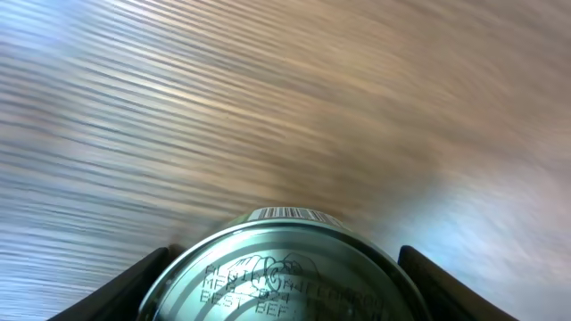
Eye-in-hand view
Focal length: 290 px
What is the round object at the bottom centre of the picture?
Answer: A tin can
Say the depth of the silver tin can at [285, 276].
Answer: 7.3 cm
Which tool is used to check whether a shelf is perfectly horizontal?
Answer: A spirit level
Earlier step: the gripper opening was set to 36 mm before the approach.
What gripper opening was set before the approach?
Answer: 36 mm
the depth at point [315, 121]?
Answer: 11.1 cm
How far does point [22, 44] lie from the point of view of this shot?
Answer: 9.0 cm
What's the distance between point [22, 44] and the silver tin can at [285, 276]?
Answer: 10.6 cm
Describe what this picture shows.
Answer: A shiny tin can with printing on its end sits between two black gripper fingers, with a blurry brown wood-like surface behind it.
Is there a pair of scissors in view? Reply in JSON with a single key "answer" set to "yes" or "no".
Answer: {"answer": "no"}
